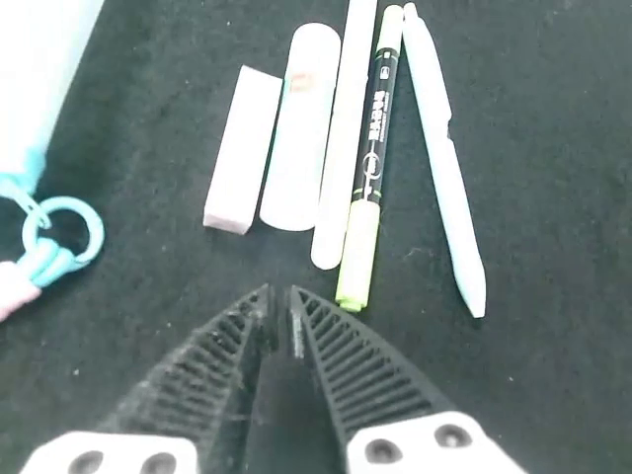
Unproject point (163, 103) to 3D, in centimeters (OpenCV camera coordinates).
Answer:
(-6.1, -5.0, 16.8)

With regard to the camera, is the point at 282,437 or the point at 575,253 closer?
the point at 282,437

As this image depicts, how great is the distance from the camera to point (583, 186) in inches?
8.40

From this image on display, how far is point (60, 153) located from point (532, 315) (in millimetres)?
190

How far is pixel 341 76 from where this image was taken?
191 millimetres

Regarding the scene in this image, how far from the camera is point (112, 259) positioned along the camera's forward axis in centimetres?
14.9

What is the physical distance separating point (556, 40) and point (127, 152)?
0.725ft

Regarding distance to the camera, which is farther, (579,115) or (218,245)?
(579,115)

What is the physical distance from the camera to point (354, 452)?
0.247 feet

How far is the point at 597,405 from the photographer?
0.598ft

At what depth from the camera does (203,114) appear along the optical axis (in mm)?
171

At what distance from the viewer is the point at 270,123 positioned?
0.563 feet

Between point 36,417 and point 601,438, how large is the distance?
0.672ft

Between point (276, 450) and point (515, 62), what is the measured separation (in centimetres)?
20.8

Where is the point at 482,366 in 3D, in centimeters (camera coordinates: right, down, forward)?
(6.1, 5.0, 17.3)

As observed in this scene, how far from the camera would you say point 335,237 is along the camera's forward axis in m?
0.170

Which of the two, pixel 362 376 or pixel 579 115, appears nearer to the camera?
pixel 362 376

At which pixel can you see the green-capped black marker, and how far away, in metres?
(367,188), 0.178 metres
